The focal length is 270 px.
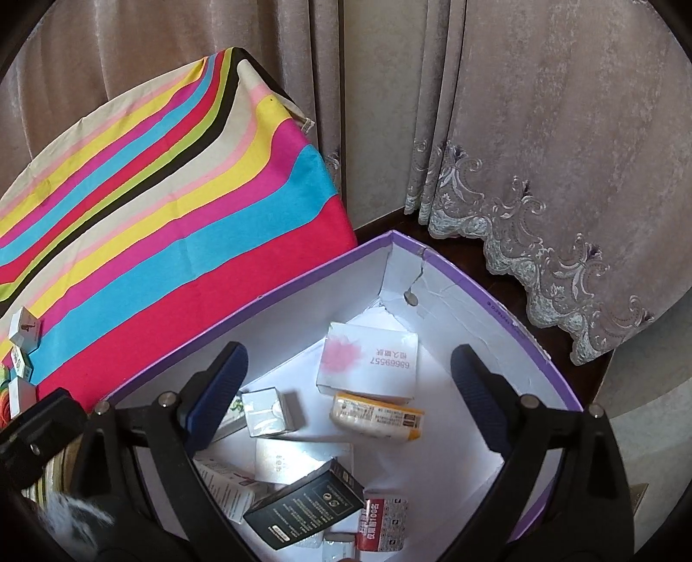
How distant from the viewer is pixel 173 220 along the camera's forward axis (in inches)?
10.00

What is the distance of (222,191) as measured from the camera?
0.279 m

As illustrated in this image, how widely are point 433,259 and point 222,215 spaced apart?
21.2 centimetres

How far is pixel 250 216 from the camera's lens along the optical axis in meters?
0.250

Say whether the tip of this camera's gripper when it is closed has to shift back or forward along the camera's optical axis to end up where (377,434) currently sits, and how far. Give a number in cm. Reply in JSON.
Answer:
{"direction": "forward", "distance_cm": 5.1}

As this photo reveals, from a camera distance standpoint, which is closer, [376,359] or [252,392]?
[252,392]

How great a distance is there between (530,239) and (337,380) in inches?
29.92

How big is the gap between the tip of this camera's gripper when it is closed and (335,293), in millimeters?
106

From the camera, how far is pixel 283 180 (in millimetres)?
271

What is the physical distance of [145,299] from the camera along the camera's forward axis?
0.189m

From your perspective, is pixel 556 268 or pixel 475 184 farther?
pixel 475 184

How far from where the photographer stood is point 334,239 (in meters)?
0.229

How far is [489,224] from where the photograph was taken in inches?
33.74

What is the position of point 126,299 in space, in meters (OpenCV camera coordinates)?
(-0.215, 0.029, 0.187)

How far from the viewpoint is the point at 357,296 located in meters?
0.264

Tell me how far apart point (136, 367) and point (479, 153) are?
0.879m

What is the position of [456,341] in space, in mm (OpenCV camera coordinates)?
(102, 68, 232)

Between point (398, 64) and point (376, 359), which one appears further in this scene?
point (398, 64)

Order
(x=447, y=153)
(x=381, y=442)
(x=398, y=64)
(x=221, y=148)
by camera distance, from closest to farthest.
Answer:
(x=381, y=442) < (x=221, y=148) < (x=398, y=64) < (x=447, y=153)

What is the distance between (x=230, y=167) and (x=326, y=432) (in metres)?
0.325

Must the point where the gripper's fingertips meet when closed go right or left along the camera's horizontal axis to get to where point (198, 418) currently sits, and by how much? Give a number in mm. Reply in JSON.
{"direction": "left", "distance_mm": 49}

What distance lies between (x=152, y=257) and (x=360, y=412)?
249mm

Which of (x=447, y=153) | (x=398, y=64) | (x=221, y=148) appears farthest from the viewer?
(x=447, y=153)

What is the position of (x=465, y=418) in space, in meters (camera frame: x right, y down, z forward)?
(0.119, 0.154, 0.225)

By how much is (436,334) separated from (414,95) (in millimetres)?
751

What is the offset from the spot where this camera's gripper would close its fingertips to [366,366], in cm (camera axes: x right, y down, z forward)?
(1.5, 5.1, 10.0)

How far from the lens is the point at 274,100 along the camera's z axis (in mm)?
252
